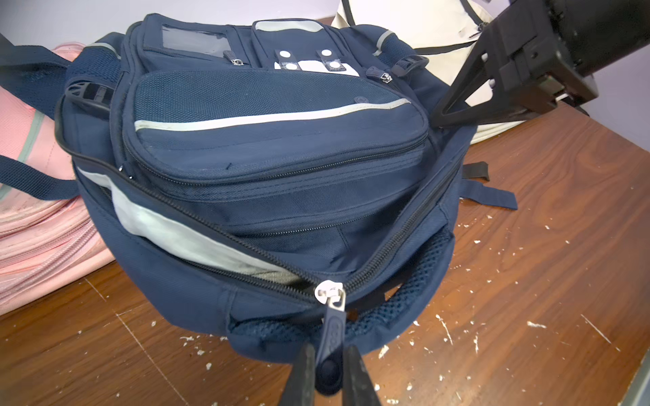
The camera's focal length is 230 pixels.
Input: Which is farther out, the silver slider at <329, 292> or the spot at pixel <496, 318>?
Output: Given the silver slider at <329, 292> and the spot at pixel <496, 318>, the farther one from the lens is the spot at pixel <496, 318>.
